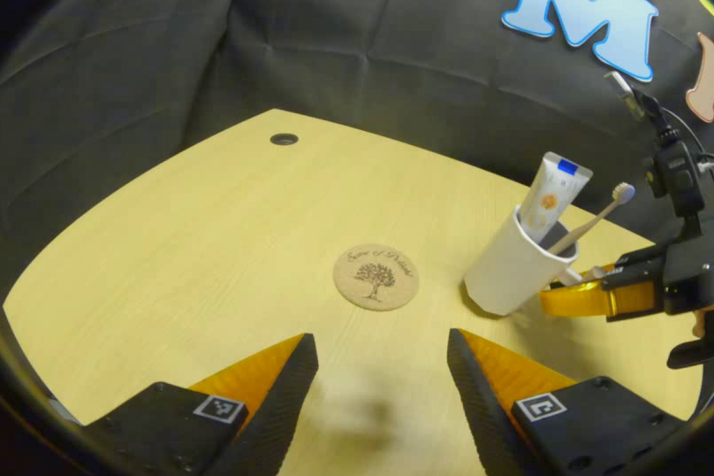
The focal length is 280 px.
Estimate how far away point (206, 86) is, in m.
0.84
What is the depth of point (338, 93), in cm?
74.9
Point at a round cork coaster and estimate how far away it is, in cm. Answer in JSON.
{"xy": [376, 272], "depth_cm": 29.6}
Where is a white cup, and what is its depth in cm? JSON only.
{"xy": [518, 268], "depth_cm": 23.5}
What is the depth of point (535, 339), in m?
0.27
